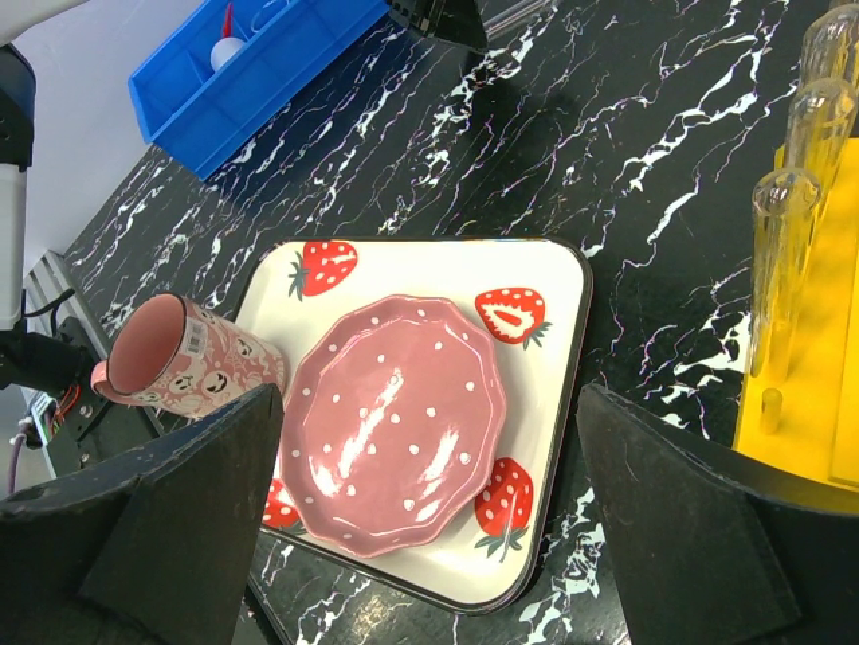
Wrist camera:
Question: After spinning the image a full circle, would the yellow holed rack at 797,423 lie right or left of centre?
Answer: Right

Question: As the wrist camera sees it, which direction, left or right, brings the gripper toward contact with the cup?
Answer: Left

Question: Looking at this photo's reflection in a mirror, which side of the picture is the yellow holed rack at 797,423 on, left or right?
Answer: Left

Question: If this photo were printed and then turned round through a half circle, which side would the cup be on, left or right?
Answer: Right

